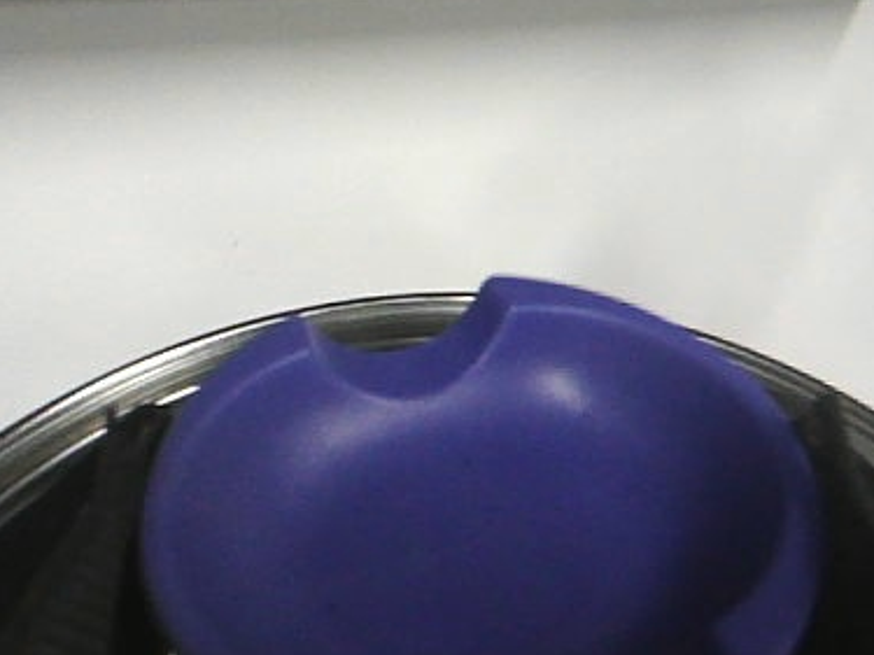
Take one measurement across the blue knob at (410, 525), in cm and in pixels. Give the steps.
Real span ≈ 4.9 cm
Opposite edges: (143, 525), (816, 525)
Span in the image = 816 - 143 = 673 px
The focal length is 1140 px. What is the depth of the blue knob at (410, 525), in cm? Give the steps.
Distance from the camera = focal length × real span / span in the image = 1140 × 4.9 / 673 = 8.3 cm
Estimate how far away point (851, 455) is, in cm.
8.8
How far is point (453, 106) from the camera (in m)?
0.416
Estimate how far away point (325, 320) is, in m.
0.160
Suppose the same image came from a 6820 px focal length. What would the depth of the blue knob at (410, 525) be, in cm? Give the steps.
Distance from the camera = focal length × real span / span in the image = 6820 × 4.9 / 673 = 49.7 cm
